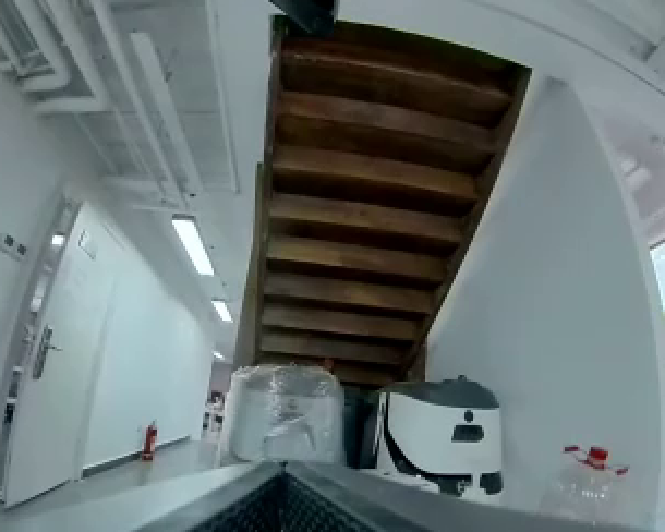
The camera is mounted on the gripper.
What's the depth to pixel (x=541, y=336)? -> 4.5 feet
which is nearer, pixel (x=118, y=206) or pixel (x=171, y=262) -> pixel (x=118, y=206)
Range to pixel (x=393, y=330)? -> 7.8 feet
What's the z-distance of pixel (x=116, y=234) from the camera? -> 7.6 feet
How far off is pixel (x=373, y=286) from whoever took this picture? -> 7.3 feet
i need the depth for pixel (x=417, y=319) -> 7.9 feet
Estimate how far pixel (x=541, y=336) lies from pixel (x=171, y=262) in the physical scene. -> 11.8 feet
